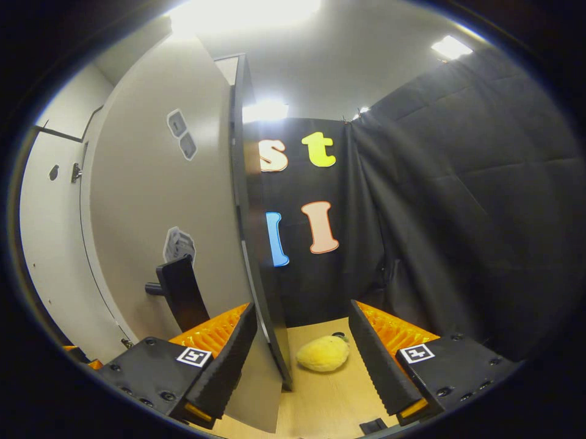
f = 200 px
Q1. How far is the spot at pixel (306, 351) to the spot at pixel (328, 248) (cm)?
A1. 64.1

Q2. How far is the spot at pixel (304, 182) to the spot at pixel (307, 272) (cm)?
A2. 55.0

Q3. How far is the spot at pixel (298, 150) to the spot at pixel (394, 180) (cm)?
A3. 57.8

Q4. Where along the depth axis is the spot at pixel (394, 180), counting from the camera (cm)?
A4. 88.4

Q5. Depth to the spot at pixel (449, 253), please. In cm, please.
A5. 56.7

